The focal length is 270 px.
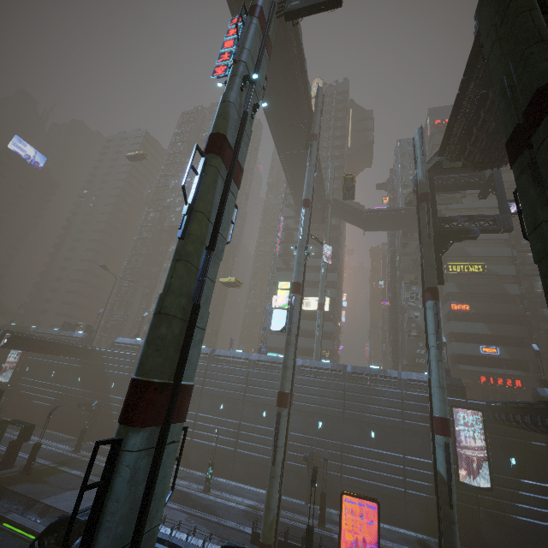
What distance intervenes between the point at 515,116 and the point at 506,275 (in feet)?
136

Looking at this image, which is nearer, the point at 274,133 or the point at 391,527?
the point at 391,527

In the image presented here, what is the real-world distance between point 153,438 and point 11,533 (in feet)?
72.9

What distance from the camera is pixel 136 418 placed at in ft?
22.6

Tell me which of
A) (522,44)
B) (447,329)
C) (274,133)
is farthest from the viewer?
(447,329)

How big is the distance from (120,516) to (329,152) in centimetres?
6239

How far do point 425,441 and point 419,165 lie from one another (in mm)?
27132

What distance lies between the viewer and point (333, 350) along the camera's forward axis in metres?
45.9

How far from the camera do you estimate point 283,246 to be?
54875 millimetres

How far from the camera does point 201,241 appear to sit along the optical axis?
929cm

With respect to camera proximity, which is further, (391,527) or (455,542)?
(391,527)

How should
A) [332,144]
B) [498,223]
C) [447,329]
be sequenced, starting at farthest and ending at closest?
1. [332,144]
2. [447,329]
3. [498,223]

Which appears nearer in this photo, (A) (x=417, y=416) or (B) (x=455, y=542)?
(B) (x=455, y=542)

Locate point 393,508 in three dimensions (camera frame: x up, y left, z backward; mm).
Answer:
(-22436, -11443, -26250)

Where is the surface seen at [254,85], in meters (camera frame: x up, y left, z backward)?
(9.00, 0.92, -13.06)

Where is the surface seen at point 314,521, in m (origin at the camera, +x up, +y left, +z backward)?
(-21.99, -3.62, -24.39)

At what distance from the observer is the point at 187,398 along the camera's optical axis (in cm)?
862

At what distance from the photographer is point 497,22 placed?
10641 mm

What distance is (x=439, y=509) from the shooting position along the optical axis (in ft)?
55.8

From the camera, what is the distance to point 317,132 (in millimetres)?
31031

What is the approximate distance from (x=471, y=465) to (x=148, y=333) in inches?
1303

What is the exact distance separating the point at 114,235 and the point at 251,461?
7313 centimetres

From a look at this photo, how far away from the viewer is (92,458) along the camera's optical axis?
237 inches
